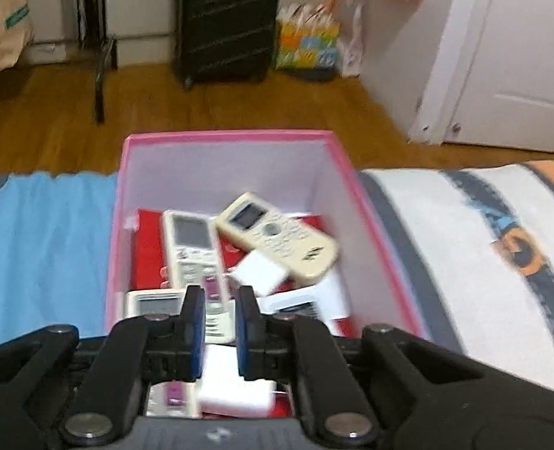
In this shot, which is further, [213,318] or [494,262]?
[494,262]

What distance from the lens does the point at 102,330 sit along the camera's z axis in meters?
0.38

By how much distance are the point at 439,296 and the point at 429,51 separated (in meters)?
1.19

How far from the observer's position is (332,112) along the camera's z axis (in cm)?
165.2

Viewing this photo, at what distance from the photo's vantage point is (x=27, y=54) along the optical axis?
1503 mm

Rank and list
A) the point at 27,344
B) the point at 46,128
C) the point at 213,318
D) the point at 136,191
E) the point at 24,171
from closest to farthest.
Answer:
the point at 27,344
the point at 213,318
the point at 136,191
the point at 24,171
the point at 46,128

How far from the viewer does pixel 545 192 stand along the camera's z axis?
2.109 ft

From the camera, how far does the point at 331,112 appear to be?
5.383 ft

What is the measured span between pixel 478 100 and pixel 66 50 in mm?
1647

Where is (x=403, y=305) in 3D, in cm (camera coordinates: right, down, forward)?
(9.6, 6.0, 32.1)

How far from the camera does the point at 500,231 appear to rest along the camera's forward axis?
0.55 metres

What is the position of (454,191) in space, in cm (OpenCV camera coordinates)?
(26.2, -4.6, 61.5)

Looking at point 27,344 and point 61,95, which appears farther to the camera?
point 61,95

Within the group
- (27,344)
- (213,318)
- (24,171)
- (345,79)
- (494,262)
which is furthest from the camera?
(345,79)

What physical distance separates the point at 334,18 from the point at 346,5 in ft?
0.28

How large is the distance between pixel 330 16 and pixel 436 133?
0.68 metres

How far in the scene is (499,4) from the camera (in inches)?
48.11

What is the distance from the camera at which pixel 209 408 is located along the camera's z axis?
12.29 inches

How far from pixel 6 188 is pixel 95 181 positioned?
0.405 feet

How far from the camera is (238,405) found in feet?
1.03

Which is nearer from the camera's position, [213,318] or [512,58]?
[213,318]

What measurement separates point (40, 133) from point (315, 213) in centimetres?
115.7

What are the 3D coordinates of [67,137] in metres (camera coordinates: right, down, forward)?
(-0.669, -0.278, 1.293)
